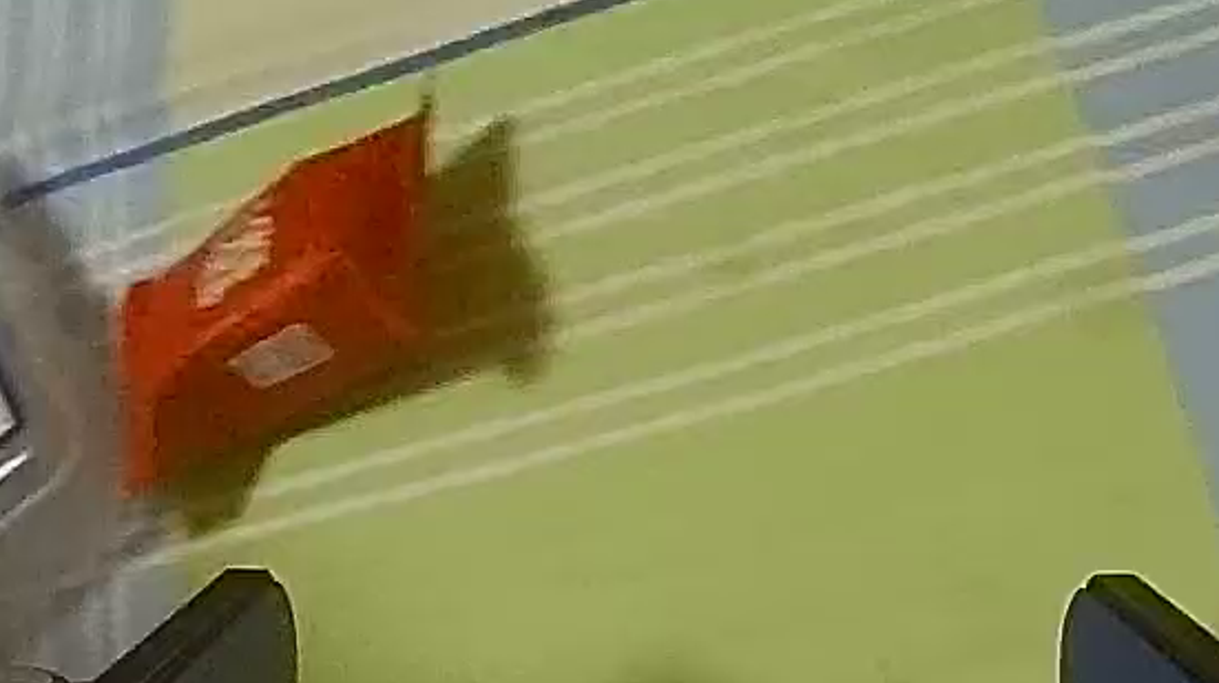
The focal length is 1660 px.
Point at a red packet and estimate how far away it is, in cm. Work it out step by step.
Position in the image: (284, 310)
Opposite edges: (224, 224), (345, 398)
Size in the image = √((345 − 224)² + (398 − 224)²) = 212 px
True size ≈ 3.1 cm
Depth = focal length × true size / size in the image = 1660 × 3.1 / 212 = 24.3 cm
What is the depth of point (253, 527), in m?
0.24
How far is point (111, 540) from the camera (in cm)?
24.4
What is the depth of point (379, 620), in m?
0.23
